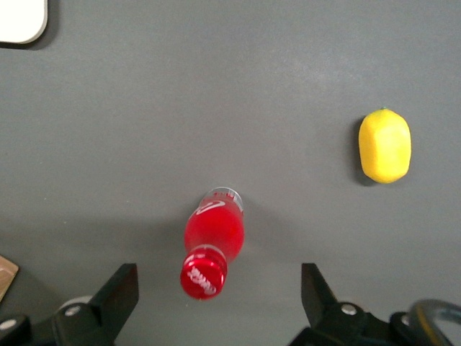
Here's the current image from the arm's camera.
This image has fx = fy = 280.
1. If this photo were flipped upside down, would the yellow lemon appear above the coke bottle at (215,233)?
no
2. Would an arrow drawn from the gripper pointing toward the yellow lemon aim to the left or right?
right
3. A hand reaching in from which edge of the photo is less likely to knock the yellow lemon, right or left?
left
